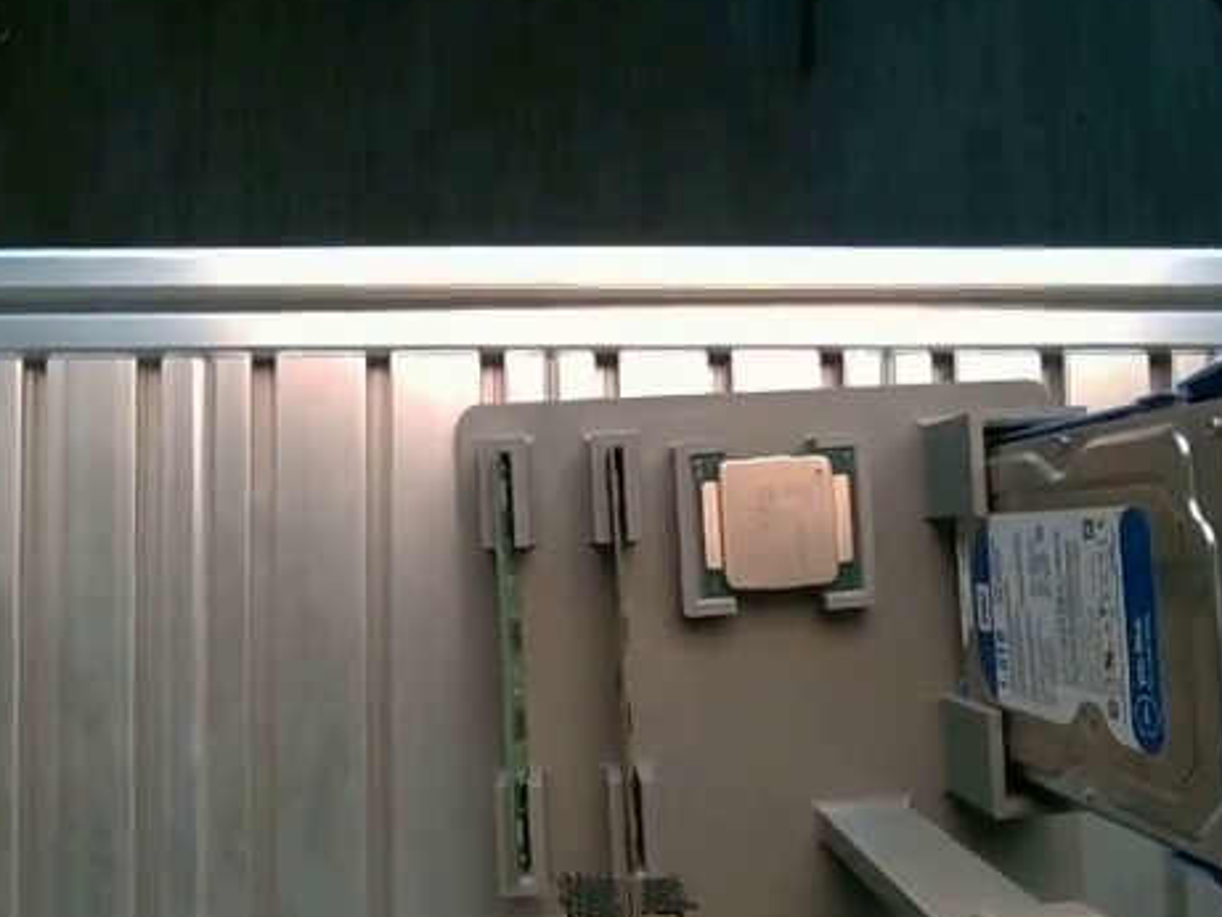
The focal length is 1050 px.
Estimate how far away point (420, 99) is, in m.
1.223
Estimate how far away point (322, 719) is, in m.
0.357
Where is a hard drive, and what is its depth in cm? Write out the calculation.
Pixel: (1151, 568)
Opposite edges: (1157, 406), (1166, 843)
Apparent size = sqrt((1166 - 1157)^2 + (843 - 406)^2) = 437 px
Real size: about 10.2 cm
Distance = focal length * real size / apparent size = 1050 * 10.2 / 437 = 24.5 cm
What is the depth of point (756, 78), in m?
1.246
